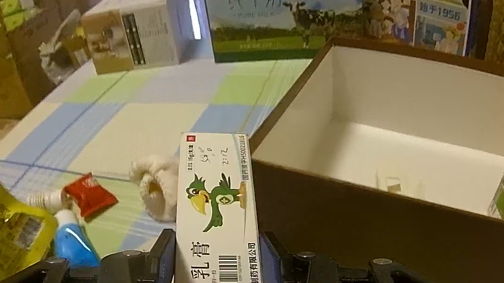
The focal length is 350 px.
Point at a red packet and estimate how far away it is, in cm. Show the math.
Pixel: (91, 198)
Edges: (76, 204), (102, 186)
Apparent span = √((102 − 76)² + (204 − 186)²) = 32 px
Actual span ≈ 3.6 cm
Distance from the camera = focal length × actual span / apparent span = 350 × 3.6 / 32 = 39.4 cm
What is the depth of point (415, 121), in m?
0.381
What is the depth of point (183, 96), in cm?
56.0
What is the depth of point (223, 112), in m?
0.504
